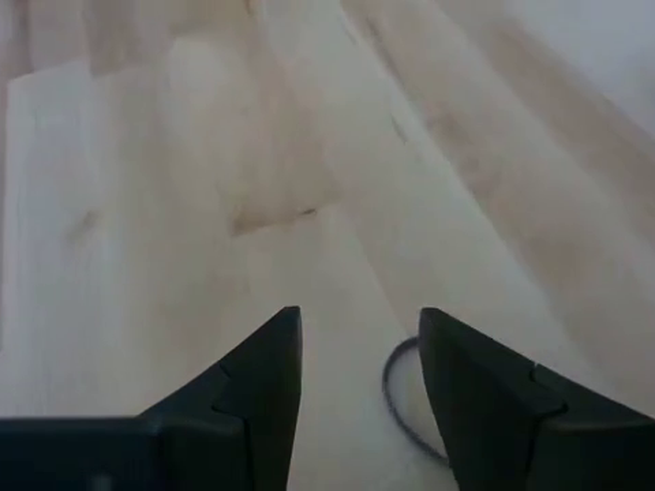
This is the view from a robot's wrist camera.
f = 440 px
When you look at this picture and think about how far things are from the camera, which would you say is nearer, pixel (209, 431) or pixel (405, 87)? I'd say pixel (209, 431).
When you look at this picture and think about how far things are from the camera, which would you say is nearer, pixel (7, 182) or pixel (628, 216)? I'd say pixel (628, 216).
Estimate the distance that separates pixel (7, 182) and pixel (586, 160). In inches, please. About 9.5 in apart.
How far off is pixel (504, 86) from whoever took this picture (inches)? About 7.7 in.
